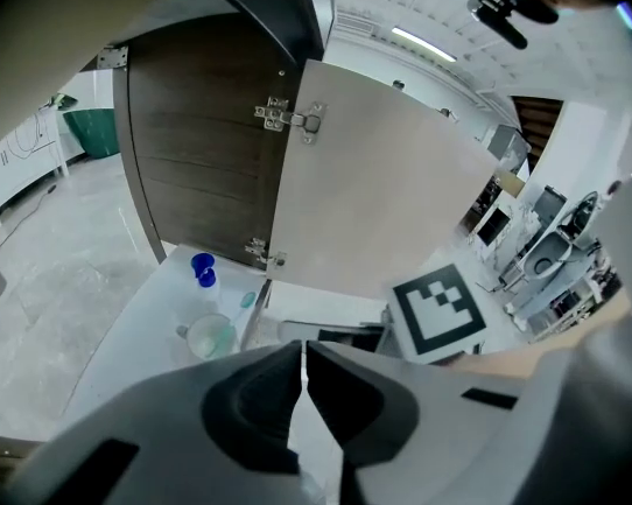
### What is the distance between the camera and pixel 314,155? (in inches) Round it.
10in.

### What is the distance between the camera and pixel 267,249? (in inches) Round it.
16in.

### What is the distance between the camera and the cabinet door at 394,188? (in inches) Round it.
11in.

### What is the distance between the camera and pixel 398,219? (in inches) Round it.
13in.

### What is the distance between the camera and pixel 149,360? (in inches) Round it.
9in.

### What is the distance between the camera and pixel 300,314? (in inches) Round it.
26in.

